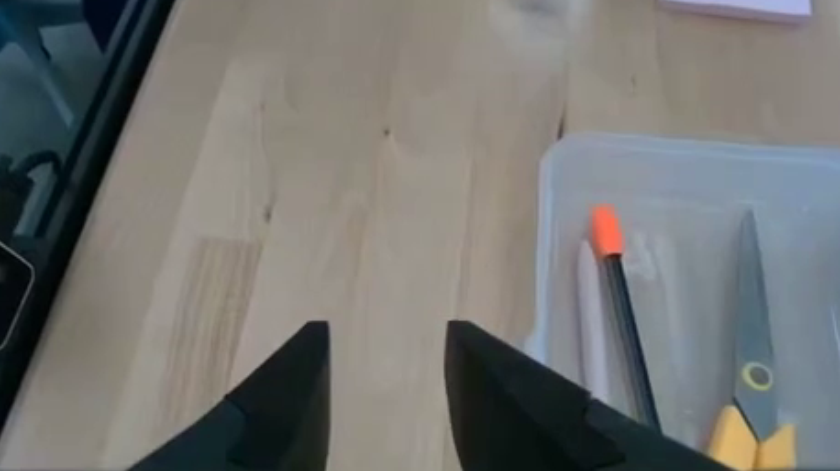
In the pointing direction, the distance still to close between the jaws and the orange-tipped pencil at (620, 321) is 12.4cm.
Relative to the jaws, the side-to-side position of the orange-tipped pencil at (620, 321) is 10.1cm right.
